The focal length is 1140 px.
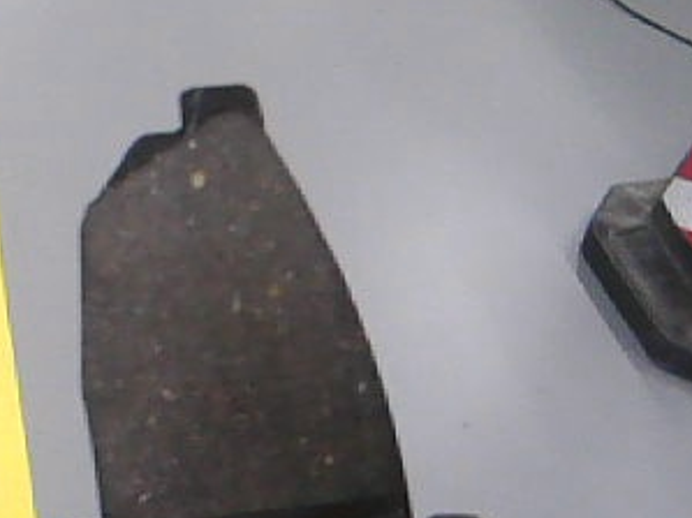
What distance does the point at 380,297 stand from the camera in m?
1.518

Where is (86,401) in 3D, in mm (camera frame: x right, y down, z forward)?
(-35, 19, 149)

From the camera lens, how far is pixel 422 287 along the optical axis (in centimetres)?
154.0

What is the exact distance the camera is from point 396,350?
4.760 feet

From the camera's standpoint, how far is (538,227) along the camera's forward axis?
166.1cm

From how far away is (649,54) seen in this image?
6.685ft

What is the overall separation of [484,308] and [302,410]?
4.580ft

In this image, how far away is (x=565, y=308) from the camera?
5.069 ft

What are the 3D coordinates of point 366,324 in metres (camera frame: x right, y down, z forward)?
(0.027, 0.086, 1.475)

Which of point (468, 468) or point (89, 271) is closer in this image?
point (89, 271)

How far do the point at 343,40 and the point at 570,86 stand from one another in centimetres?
38.6

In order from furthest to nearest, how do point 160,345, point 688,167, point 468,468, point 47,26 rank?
point 47,26, point 688,167, point 468,468, point 160,345

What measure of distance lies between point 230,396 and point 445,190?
1565 millimetres

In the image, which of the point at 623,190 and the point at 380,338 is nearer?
the point at 380,338

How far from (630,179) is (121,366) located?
169.3cm

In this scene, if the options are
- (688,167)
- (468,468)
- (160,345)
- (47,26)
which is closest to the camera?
(160,345)

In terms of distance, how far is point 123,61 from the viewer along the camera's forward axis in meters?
1.825

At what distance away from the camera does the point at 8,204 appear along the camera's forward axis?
154.6 cm

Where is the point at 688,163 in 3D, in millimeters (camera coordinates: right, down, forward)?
(445, -124, 1532)

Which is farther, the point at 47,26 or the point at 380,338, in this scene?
the point at 47,26

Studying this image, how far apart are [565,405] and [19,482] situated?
66.2cm

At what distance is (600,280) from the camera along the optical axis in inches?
62.55

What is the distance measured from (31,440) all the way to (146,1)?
0.950m
